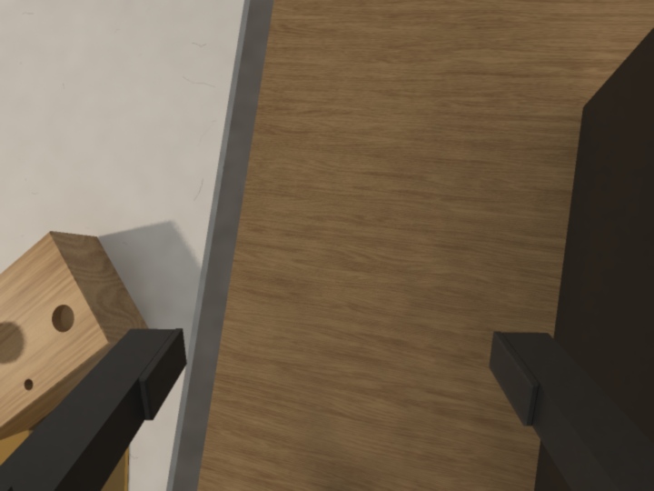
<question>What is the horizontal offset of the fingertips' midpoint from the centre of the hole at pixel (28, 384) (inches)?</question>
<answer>6.1</answer>
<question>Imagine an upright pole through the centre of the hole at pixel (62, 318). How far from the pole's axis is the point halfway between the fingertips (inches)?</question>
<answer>5.3</answer>
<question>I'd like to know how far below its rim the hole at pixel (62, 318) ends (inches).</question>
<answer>0.2</answer>
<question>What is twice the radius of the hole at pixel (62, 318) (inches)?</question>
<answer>0.5</answer>
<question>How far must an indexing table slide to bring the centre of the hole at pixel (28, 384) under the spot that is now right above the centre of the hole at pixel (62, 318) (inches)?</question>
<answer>1.3</answer>
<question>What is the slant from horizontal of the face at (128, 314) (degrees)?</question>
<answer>90</answer>
